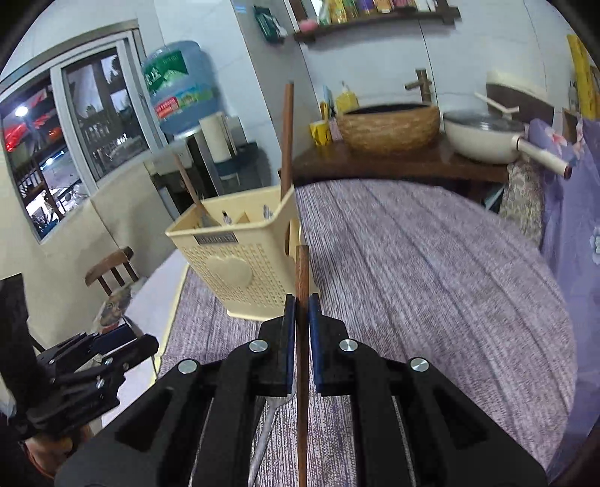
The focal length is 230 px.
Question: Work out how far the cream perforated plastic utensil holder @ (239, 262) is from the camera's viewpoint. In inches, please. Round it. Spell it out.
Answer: nine inches

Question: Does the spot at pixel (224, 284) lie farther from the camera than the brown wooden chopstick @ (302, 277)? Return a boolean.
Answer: true

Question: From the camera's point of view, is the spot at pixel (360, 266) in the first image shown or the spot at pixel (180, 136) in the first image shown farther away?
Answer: the spot at pixel (180, 136) in the first image shown

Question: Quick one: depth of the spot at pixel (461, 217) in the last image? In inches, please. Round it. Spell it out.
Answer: thirteen inches

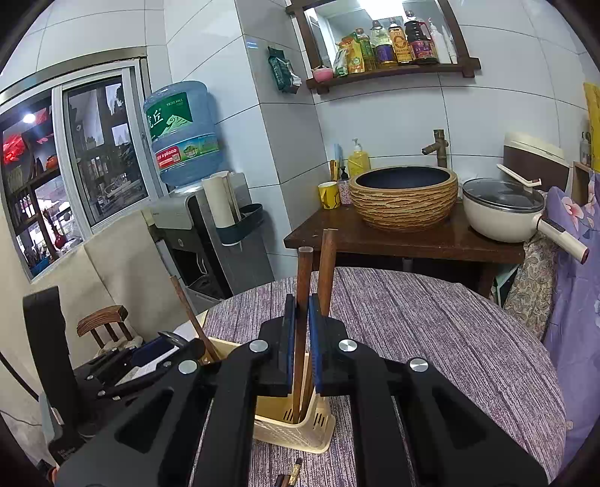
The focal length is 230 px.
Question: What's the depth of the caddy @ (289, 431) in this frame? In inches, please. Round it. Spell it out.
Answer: six inches

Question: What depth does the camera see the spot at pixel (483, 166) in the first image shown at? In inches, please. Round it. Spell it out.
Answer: eighteen inches

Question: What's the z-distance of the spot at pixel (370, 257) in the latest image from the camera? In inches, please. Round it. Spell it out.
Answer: twenty-eight inches

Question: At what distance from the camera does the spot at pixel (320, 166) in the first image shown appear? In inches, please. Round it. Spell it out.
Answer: twenty-nine inches

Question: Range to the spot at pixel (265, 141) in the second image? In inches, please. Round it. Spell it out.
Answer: twenty-nine inches

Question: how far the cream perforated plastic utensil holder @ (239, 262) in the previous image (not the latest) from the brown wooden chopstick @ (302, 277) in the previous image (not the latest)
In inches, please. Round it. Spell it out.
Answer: four inches

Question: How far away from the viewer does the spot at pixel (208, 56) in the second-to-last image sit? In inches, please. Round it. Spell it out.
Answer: twenty-six inches

